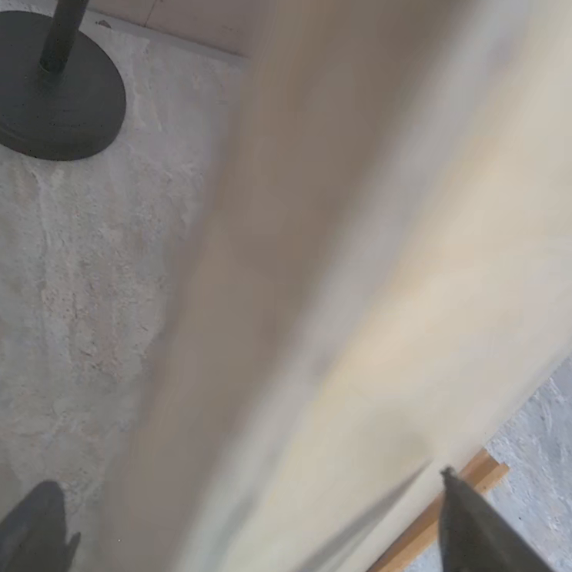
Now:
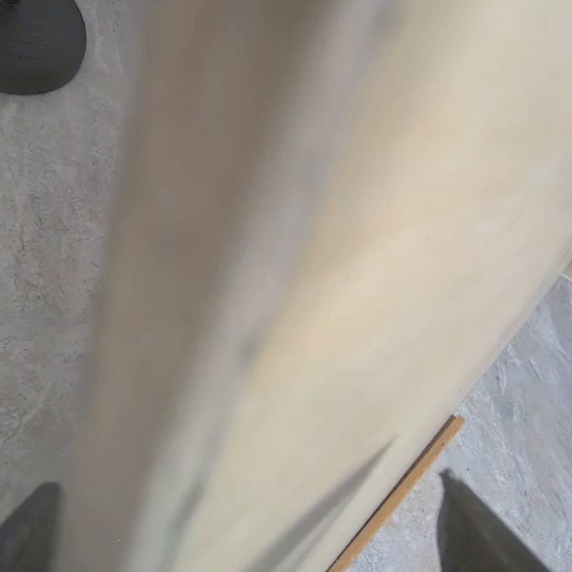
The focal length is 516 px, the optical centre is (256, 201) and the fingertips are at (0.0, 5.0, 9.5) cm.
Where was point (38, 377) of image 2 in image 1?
[96, 449]
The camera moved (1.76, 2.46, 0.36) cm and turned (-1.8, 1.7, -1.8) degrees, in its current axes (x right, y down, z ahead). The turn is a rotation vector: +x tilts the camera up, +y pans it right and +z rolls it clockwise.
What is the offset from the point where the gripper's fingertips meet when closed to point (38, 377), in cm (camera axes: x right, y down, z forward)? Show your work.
Match in image 1: (96, 449)
Lens distortion: small, but non-square pixels can throw off triangulation
Depth ~ 26.1 cm
Right of the camera ~ -11.0 cm
Down from the camera ~ 8.3 cm
Offset = (right, down, depth) - fingertips = (-11.0, 8.3, 26.1) - (0.0, 5.0, 9.5) = (-11.0, 3.3, 16.6) cm
Would the fingertips close on that exact spot? no
